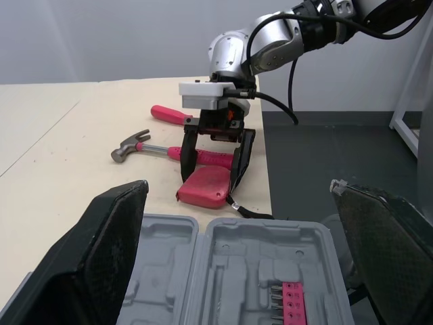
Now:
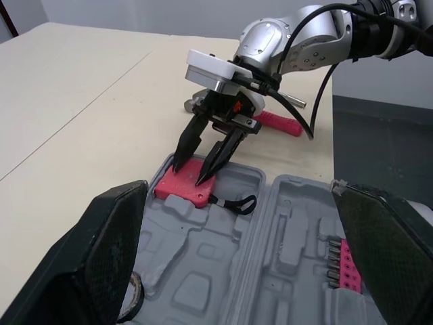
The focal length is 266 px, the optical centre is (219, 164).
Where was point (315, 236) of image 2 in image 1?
[256, 284]
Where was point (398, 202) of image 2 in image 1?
on the gripper
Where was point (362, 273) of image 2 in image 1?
on the gripper
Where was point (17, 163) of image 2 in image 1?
out of view
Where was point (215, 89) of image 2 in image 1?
moved
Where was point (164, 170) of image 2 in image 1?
hidden
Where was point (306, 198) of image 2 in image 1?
[244, 239]
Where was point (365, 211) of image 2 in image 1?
on the gripper
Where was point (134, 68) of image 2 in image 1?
[60, 122]
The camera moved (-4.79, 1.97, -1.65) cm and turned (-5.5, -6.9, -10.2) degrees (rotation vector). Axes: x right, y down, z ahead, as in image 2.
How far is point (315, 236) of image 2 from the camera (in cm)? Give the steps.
In image 1: (256, 284)
Lens distortion: small
With the camera's turn undone = (256, 284) rotated by (5.5, 6.9, 10.2) degrees = (268, 264)
Shift in x = 268 - 315 = -47 px
Pixels from centre = 268 - 219 = 49 px
Depth = (focal length × move right - pixels from centre × move ahead) / shift = (266 × (-4.79) - 49 × (-1.65)) / (-47) = (-1274.14 - (-80.85)) / (-47) = -1193.29 / (-47) = 25.4 cm
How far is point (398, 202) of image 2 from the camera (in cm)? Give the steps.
In image 1: it moves with the camera, so can't triangulate
Depth ≈ 7.2 cm
